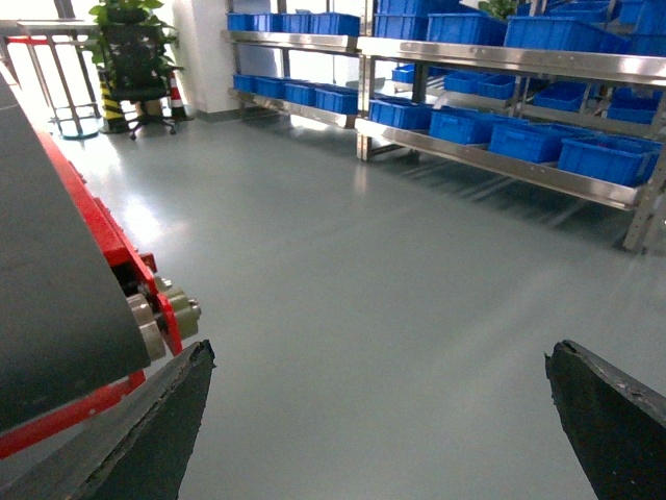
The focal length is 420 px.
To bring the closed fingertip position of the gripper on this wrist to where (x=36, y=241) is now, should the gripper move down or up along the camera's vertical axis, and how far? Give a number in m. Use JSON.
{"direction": "up", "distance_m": 0.049}

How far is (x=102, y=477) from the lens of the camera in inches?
2.43

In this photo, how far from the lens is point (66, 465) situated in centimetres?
6.5

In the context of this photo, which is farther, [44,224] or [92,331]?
[44,224]

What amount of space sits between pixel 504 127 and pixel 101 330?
7.857 ft

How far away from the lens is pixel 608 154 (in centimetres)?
197.6

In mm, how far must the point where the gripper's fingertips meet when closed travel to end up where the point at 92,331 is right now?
440

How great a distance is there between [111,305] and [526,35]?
2343 mm

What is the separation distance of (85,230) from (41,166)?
38.4cm

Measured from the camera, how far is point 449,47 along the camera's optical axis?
2349mm

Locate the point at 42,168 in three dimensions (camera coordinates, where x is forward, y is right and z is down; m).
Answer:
(0.861, -0.609, -0.188)

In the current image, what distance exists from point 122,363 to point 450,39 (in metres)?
2.48

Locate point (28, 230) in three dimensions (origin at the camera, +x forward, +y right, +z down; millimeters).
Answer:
(624, -462, -43)

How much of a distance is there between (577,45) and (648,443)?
98.62 inches

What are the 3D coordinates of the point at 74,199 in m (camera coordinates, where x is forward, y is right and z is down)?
(0.726, -0.458, -0.104)

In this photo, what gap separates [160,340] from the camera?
1.578 feet

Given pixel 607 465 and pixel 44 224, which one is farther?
pixel 44 224

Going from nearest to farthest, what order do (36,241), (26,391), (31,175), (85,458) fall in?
1. (85,458)
2. (26,391)
3. (36,241)
4. (31,175)

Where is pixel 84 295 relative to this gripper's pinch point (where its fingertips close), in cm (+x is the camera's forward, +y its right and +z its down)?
(38.3, -30.2, 1.9)

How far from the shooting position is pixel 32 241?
23.40 inches

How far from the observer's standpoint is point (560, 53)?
1945 millimetres

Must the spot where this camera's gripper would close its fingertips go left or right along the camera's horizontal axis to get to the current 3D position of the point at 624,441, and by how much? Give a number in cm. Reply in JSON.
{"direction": "right", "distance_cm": 4.5}

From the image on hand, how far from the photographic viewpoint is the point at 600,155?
2.00 m

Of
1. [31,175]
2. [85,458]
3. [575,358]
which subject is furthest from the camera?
[31,175]

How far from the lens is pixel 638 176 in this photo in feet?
6.70

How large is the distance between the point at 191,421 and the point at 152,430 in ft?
0.06
